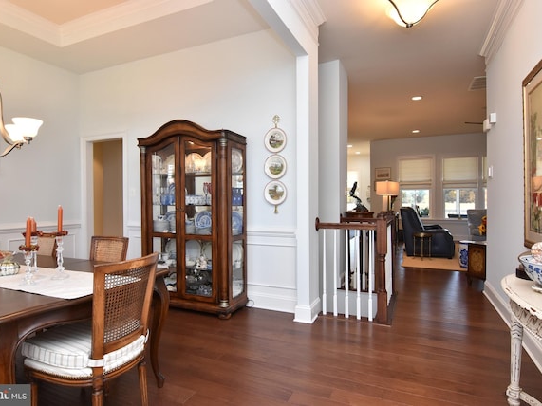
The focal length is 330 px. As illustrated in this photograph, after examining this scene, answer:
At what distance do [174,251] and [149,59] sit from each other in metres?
2.46

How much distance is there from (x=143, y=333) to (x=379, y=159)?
8.69m

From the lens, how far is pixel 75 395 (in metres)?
1.95

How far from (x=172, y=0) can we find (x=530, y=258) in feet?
11.1

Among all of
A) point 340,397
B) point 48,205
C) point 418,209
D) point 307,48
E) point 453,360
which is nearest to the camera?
point 340,397

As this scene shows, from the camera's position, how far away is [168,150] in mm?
3529

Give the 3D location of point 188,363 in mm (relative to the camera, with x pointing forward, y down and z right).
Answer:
(2305, 1118, -575)

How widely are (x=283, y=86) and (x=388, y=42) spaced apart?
1.21 m

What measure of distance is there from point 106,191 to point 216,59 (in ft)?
11.3

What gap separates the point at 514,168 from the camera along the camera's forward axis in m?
2.90

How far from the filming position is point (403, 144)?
9066mm

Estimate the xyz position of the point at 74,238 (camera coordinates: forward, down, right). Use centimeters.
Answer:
(456, 49, -271)

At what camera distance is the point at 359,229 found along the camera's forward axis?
315cm

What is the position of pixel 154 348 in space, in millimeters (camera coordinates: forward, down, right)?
(2063, 907, -728)

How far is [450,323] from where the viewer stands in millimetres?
3065

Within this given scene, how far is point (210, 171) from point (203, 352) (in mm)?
1667

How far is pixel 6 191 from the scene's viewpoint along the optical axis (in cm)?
385

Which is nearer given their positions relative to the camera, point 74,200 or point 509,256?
point 509,256

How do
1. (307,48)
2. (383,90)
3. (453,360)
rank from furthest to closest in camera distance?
1. (383,90)
2. (307,48)
3. (453,360)

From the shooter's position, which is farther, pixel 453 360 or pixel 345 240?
pixel 345 240

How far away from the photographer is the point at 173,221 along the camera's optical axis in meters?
3.56

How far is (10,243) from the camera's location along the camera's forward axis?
12.7 ft

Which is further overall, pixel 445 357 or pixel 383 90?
pixel 383 90
